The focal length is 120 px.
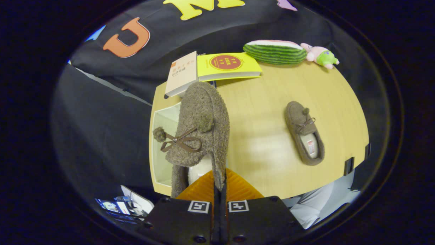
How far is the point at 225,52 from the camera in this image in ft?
1.959

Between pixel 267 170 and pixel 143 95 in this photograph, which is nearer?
pixel 267 170

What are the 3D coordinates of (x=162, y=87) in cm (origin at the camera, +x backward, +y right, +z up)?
(-69.8, -37.6, 28.3)

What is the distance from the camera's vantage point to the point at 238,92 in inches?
18.01

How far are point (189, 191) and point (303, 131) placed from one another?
0.312 metres

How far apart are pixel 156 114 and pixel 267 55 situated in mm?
505

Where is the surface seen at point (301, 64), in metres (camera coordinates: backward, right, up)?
(-0.377, 0.399, 0.325)

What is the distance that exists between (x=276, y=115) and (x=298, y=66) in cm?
33.0

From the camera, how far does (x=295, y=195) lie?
9.41 inches

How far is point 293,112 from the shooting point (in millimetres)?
288

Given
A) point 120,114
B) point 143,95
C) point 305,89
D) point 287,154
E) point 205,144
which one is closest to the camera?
point 205,144

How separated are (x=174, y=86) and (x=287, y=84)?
18.44 inches

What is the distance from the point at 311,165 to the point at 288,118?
8.03 inches

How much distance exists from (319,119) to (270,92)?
8.82 inches

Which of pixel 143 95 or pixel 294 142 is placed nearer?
pixel 294 142

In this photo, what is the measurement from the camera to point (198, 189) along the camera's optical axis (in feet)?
0.292

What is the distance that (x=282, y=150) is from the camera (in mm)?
320

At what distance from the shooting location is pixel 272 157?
32.6 cm

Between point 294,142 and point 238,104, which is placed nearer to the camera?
point 294,142

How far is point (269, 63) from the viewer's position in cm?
44.3

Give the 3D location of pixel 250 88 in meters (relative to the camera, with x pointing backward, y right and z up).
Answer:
(-0.444, 0.133, 0.160)

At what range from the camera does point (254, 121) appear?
393 mm

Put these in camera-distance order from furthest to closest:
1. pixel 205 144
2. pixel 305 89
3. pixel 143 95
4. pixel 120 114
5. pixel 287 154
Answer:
pixel 143 95
pixel 120 114
pixel 305 89
pixel 287 154
pixel 205 144
